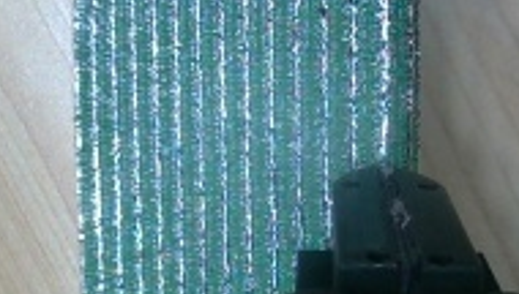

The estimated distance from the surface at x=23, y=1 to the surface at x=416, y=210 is 12.6 centimetres.
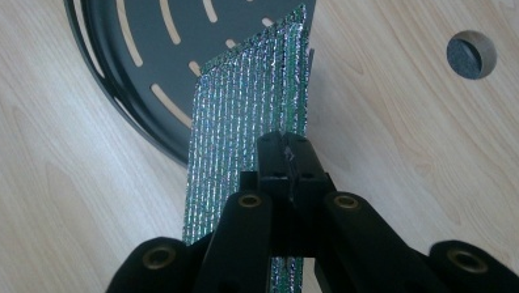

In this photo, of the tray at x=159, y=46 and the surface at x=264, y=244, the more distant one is the tray at x=159, y=46.
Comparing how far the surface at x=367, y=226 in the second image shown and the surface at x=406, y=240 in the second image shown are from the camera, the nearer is the surface at x=367, y=226 in the second image shown.
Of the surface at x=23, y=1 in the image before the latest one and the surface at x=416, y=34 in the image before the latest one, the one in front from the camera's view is the surface at x=416, y=34 in the image before the latest one.
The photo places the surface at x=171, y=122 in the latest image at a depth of 25.2 centimetres.
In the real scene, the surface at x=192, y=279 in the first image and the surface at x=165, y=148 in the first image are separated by 3.4 centimetres, point to point.
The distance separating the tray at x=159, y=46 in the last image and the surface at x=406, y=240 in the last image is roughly 28.6 centimetres.
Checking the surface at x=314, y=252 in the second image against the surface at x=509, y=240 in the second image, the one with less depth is the surface at x=314, y=252 in the second image.
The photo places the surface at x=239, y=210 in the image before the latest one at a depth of 14.8 centimetres.
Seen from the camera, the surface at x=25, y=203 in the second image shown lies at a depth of 23.9 centimetres.
